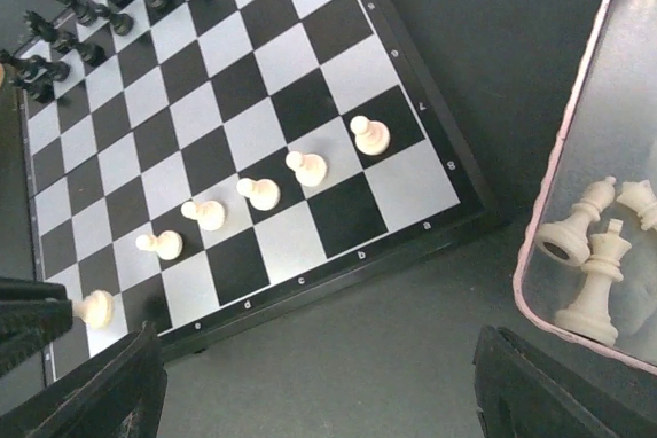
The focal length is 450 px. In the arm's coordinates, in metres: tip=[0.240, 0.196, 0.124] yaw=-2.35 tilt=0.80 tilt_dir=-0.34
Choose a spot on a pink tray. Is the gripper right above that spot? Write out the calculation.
Pink tray: at (540, 266)
Where the gripper would land: (423, 334)
Error right in the picture: about 0.049 m
Error up in the picture: about 0.027 m
Picture right, in the arm's axes = (cos(yaw), sin(yaw)) = (cos(-2.35), sin(-2.35)) = (-0.703, -0.711)
Picture up, in the arm's axes = (-sin(yaw), cos(yaw)) = (0.711, -0.703)
Move = error right * picture right + error up * picture up = 0.049 * (-0.703, -0.711) + 0.027 * (0.711, -0.703) = (-0.015, -0.054) m
Target = tip + move = (0.240, 0.196) + (-0.015, -0.054) = (0.225, 0.142) m
Distance to move = sqrt((-0.015)^2 + (-0.054)^2) = 0.056 m
Lined up (within 0.02 m)? 0.056 >= 0.02, so no
